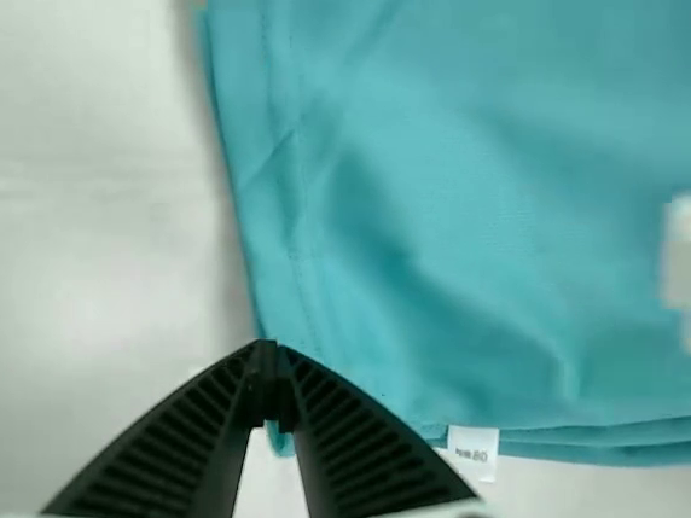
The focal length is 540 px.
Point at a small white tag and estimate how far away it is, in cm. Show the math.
Pixel: (471, 452)
Edges: (448, 452), (498, 456)
Apparent size = √((498 − 448)² + (456 − 452)²) = 50 px
Physical size ≈ 1.6 cm
Distance = focal length × physical size / apparent size = 540 × 1.6 / 50 = 17.3 cm
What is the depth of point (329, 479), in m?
0.09
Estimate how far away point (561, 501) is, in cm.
18.5
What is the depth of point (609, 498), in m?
0.18
